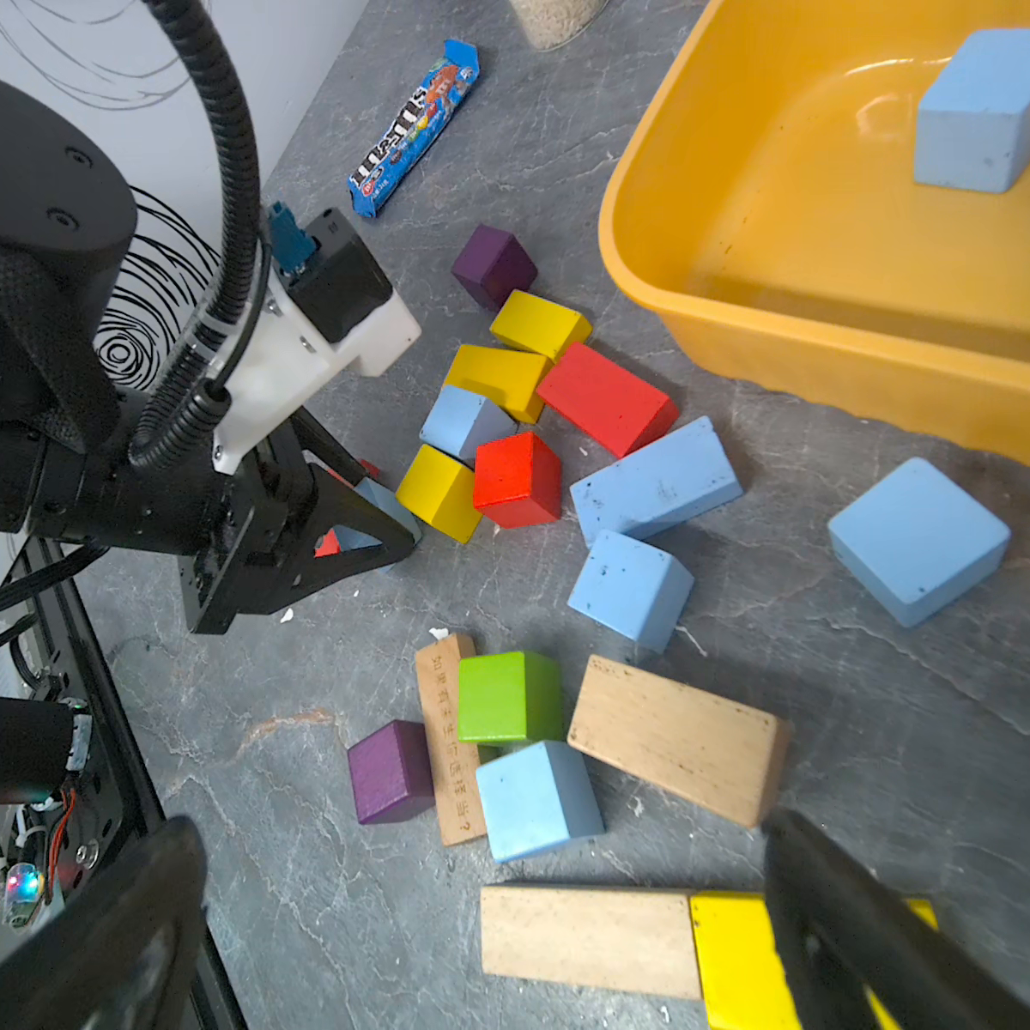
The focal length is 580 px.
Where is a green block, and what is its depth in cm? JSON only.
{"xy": [507, 684], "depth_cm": 21.2}
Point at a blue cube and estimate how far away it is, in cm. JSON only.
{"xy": [541, 809], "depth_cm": 19.0}
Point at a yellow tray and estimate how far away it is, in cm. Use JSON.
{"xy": [839, 284], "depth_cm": 21.8}
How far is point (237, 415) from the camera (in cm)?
20.8
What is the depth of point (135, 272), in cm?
59.9
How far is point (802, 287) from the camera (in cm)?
22.5
